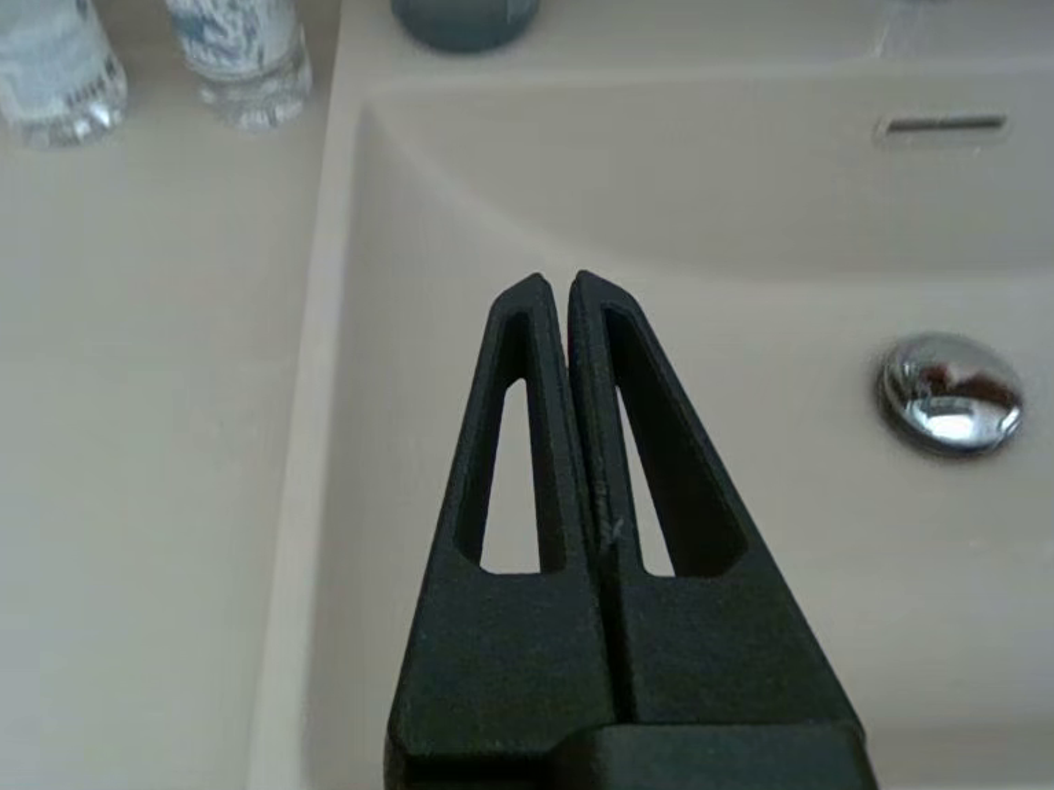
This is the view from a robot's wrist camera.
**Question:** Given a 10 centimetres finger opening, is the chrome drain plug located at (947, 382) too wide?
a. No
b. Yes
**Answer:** a

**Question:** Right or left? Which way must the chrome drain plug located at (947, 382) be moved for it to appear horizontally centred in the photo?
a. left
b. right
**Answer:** a

